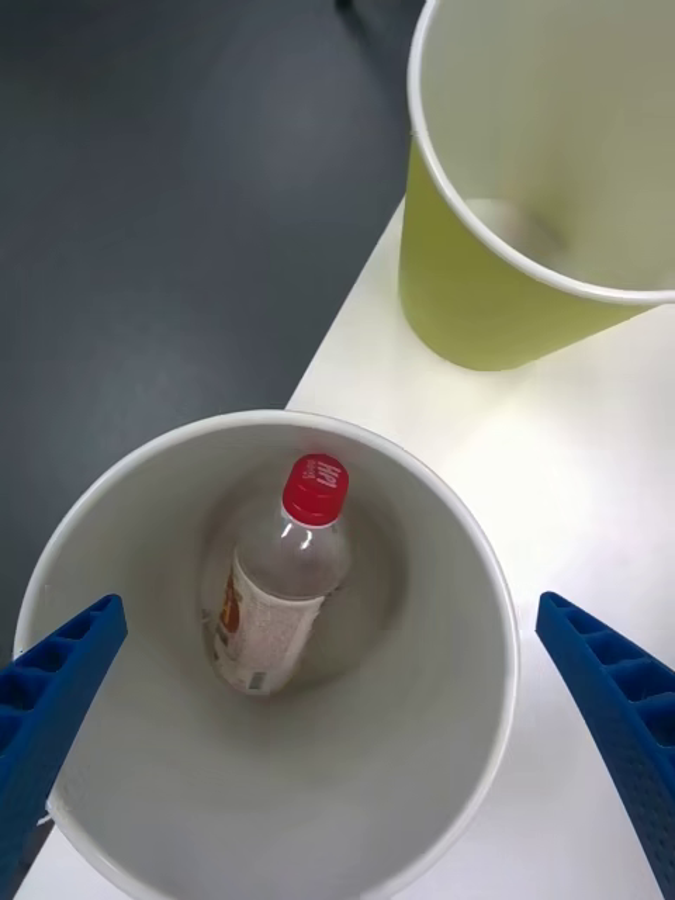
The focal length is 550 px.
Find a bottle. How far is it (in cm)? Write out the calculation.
Location: (280, 573)
Endpoints: (235, 546), (327, 595)
Size in pixels = √((327 − 235)² + (595 − 546)²) = 104 px
Actual size ≈ 6.0 cm
Depth = focal length × actual size ÷ size in pixels = 550 × 6.0 ÷ 104 = 31.7 cm
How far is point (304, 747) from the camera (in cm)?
34.3
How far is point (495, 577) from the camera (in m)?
0.234
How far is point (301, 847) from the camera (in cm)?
25.6
